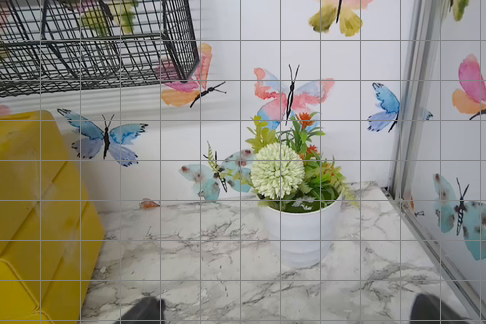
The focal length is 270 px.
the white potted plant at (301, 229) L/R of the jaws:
right
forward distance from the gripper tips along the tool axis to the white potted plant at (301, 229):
21.4cm
